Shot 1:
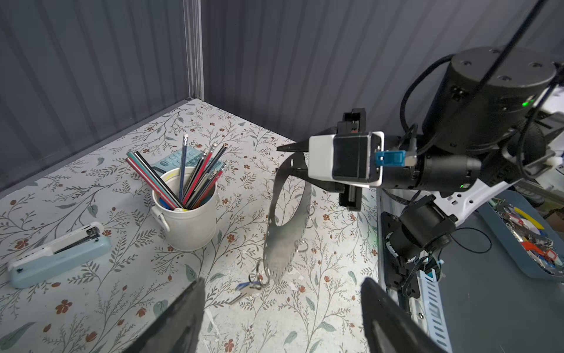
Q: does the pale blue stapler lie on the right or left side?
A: left
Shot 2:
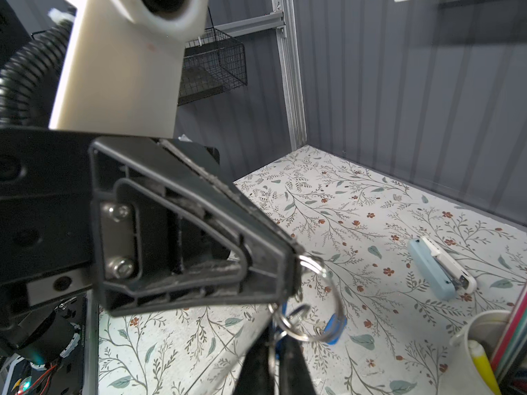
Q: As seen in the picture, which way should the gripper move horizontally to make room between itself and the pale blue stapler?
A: left
